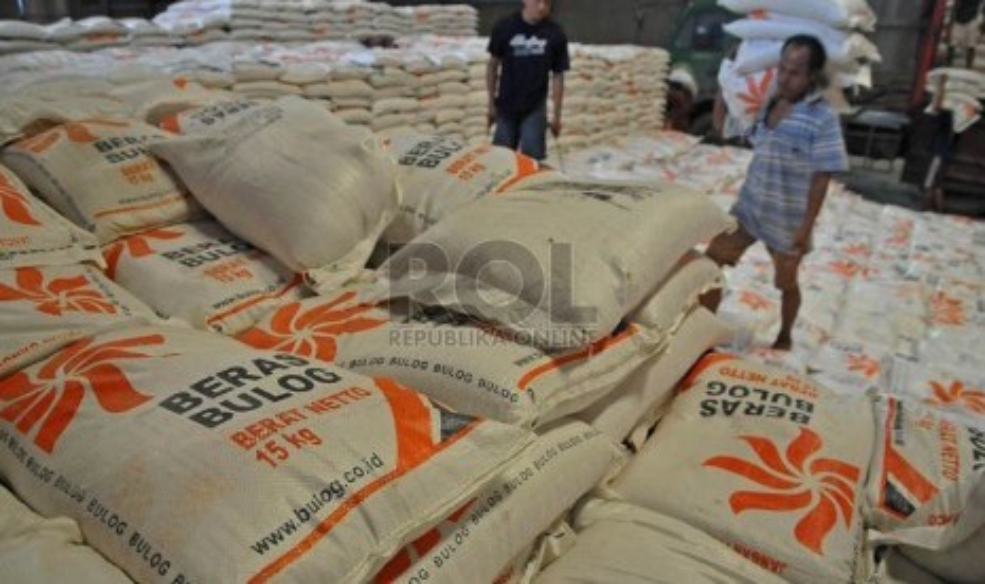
[INFO] the worker standing on sack pile at 786,178 observed depth (feet): 15.4
[INFO] farthest of the plaid shirt and pixel 522,400: plaid shirt
[INFO] Distance (the plaid shirt at 789,170, pixel 632,235) (feet): 5.9
[INFO] depth of pixel 822,447 (feet): 10.1
[INFO] real distance the worker standing on sack pile at 786,178 to pixel 522,400 (feet): 8.2
[INFO] depth reading for pixel 791,445 (feet): 10.1
[INFO] depth at pixel 632,235 (feet): 10.5
